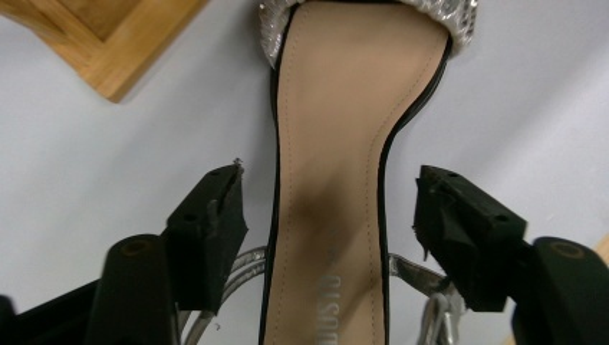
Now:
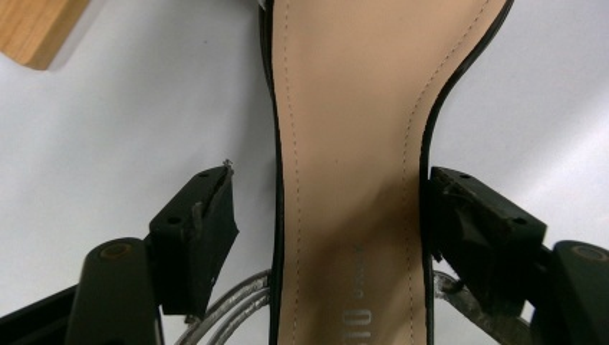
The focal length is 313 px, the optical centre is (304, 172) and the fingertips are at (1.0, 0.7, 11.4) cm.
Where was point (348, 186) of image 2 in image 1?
[328, 184]
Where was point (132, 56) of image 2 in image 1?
[180, 95]
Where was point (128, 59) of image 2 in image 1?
[176, 97]
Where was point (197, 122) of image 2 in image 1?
[218, 141]
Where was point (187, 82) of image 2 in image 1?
[215, 114]
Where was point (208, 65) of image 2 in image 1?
[232, 103]
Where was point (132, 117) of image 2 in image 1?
[171, 137]
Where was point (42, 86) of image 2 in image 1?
[112, 115]
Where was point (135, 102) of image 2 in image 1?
[176, 127]
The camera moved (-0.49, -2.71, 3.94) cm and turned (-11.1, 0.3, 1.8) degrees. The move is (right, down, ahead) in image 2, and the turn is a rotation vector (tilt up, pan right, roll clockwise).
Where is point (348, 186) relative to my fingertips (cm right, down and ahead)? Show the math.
Same point in image 1: (328, 184)
Lens distortion: small
With the camera's turn undone = (328, 184) rotated by (11.1, -0.3, -1.8) degrees = (326, 122)
Disparity in y = 122 − 186 = -64 px
Pixels from centre = 122 − 172 = -50 px
Depth = (focal length × move down − pixels from centre × move ahead) ÷ disparity = (313 × (-2.71) − (-50) × 3.94) ÷ (-64) = (-848.23 − (-197)) ÷ (-64) = -651.23 ÷ (-64) = 10.2 cm
Right of the camera = (x − centre x) × depth ÷ focal length = (348 − 304) × 10.2 ÷ 313 = 1.4 cm
Down from the camera = (y − centre y) × depth ÷ focal length = (186 − 172) × 10.2 ÷ 313 = 0.5 cm
Offset = (right, down, depth) − fingertips = (1.4, 0.5, 10.2) − (1.0, 0.7, 11.4) = (0.4, -0.2, -1.2) cm
If I closed now, would that point be between the fingertips? yes
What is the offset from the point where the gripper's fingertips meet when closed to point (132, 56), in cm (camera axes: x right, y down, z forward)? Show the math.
Same point in image 1: (180, 95)
Lens distortion: small
With the camera's turn undone = (180, 95) rotated by (11.1, -0.3, -1.8) degrees = (166, 31)
Disparity in x = 166 − 132 = 34 px
Pixels from centre = 166 − 304 = -138 px
Depth = (focal length × move right − pixels from centre × move ahead) ÷ disparity = (313 × (-0.49) − (-138) × 3.94) ÷ 34 = (-153.37 − (-543.72)) ÷ 34 = 390.35 ÷ 34 = 11.5 cm
Right of the camera = (x − centre x) × depth ÷ focal length = (132 − 304) × 11.5 ÷ 313 = -6.3 cm
Down from the camera = (y − centre y) × depth ÷ focal length = (56 − 172) × 11.5 ÷ 313 = -4.3 cm
Offset = (right, down, depth) − fingertips = (-6.3, -4.3, 11.5) − (1.0, 0.7, 11.4) = (-7.3, -5.0, 0.1) cm
If I closed now, would that point be between the fingertips? no
